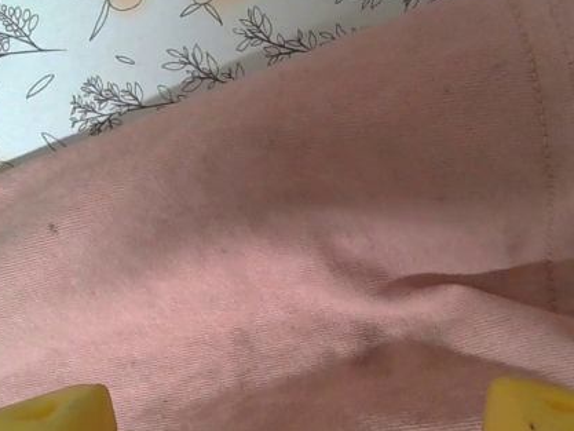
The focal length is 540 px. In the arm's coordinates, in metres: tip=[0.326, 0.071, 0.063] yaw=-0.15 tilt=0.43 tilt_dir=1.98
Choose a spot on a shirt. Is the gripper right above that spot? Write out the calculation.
Shirt: at (303, 230)
Spot straight below the gripper: (340, 326)
Offset right in the image ≈ -0.009 m
Offset up in the image ≈ 0.025 m
Image right, in the arm's axes = (cos(yaw), sin(yaw)) = (cos(-0.15), sin(-0.15)) = (0.989, -0.149)
Image up, in the arm's axes = (-sin(yaw), cos(yaw)) = (0.149, 0.989)
Move = offset right × image right + offset up × image up = -0.009 × (0.989, -0.149) + 0.025 × (0.149, 0.989) = (-0.005, 0.026) m
Target = tip + move = (0.326, 0.071) + (-0.005, 0.026) = (0.321, 0.097) m
Distance to move = √((-0.005)² + 0.026²) = 0.026 m
Lined up (within 0.02 m)? 0.026 ≥ 0.02, so no
